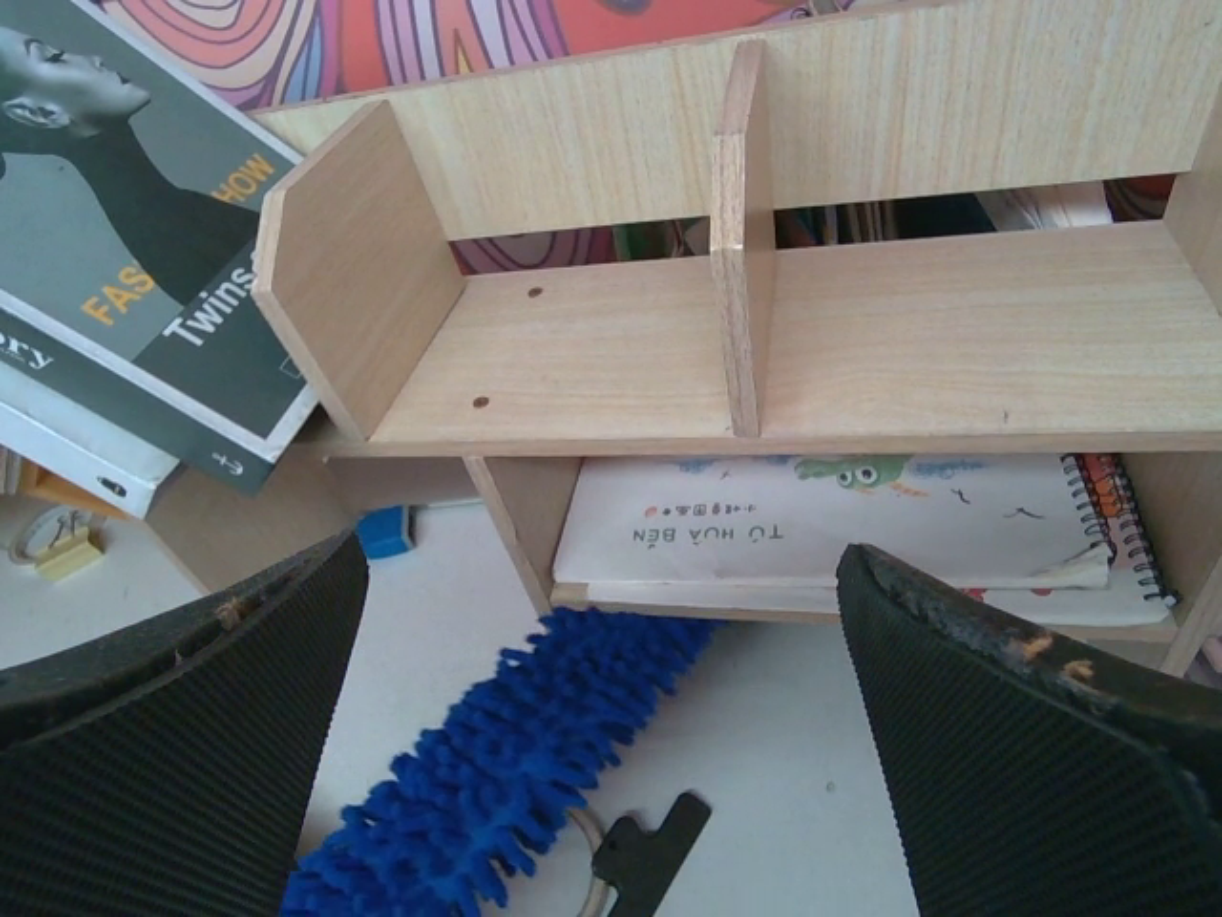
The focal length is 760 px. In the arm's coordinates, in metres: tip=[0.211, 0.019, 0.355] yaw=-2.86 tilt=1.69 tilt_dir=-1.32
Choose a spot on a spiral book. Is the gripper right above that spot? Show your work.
Spiral book: at (978, 520)
Spot straight below the gripper: (678, 787)
Gap right in the picture ≈ 0.152 m
Gap up in the picture ≈ 0.170 m
Picture right, in the arm's axes = (cos(yaw), sin(yaw)) = (cos(-2.86), sin(-2.86)) = (-0.961, -0.278)
Picture up, in the arm's axes = (-sin(yaw), cos(yaw)) = (0.278, -0.961)
Move = gap right · picture right + gap up · picture up = 0.152 · (-0.961, -0.278) + 0.170 · (0.278, -0.961) = (-0.099, -0.206) m
Goal = tip + move = (0.211, 0.019) + (-0.099, -0.206) = (0.112, -0.187) m
Length of the move = √((-0.099)² + (-0.206)²) = 0.229 m
Lined up (within 0.02 m)? 0.229 ≥ 0.02, so no
